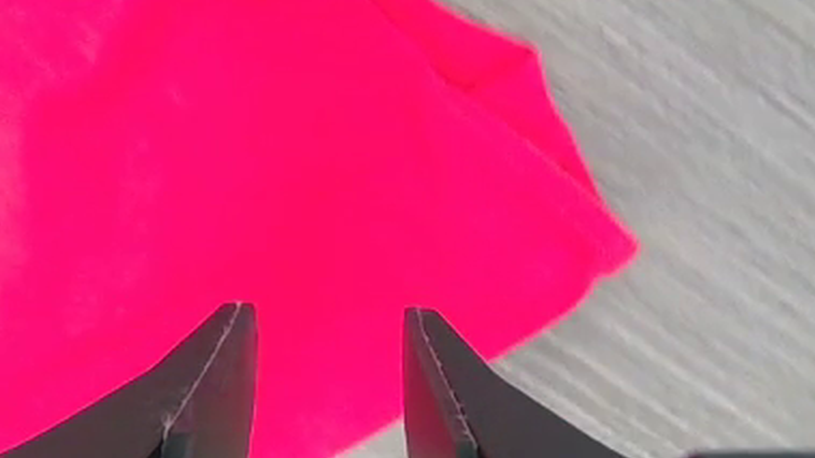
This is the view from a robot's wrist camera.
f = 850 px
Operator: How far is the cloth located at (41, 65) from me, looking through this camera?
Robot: 8.3 inches
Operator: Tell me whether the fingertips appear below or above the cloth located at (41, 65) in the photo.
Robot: below
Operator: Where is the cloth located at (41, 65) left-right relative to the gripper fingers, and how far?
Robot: 2.9 inches to the left
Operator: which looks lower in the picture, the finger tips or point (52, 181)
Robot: the finger tips
